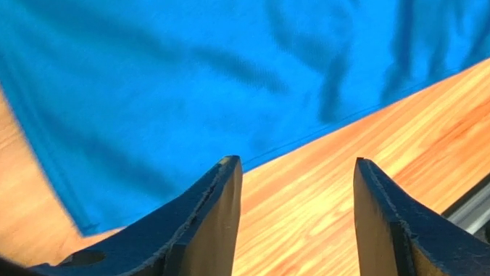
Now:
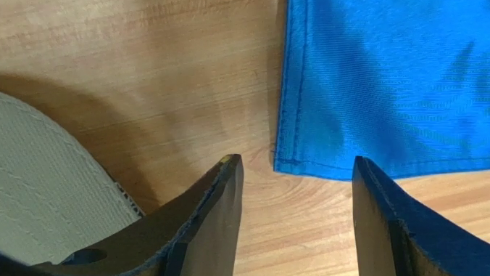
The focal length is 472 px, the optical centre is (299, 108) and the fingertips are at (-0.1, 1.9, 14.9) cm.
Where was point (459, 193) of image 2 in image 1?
[252, 195]
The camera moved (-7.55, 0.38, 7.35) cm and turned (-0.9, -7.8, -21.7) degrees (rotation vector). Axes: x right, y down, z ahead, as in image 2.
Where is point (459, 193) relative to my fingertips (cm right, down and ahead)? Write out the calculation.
Same point in image 1: (252, 195)
Lens distortion: small
Corrected for the turn = (252, 195) rotated by (0.9, 7.8, 21.7) degrees = (288, 175)
Disparity in x = 288 - 459 = -171 px
Pixels from centre = 288 - 299 = -11 px
Depth = (focal length · move right - pixels from centre · move ahead) / disparity = (472 · (-7.55) - (-11) · 7.35) / (-171) = (-3563.6 - (-80.85)) / (-171) = -3482.75 / (-171) = 20.4 cm
Right of the camera = (x - centre x) · depth / focal length = (459 - 299) · 20.4 / 472 = 6.9 cm
Down from the camera = (y - centre y) · depth / focal length = (193 - 108) · 20.4 / 472 = 3.7 cm
From the fingertips = (right, down, depth) - fingertips = (6.9, 3.7, 20.4) - (-0.1, 1.9, 14.9) = (7.0, 1.8, 5.5) cm
Between the fingers? no
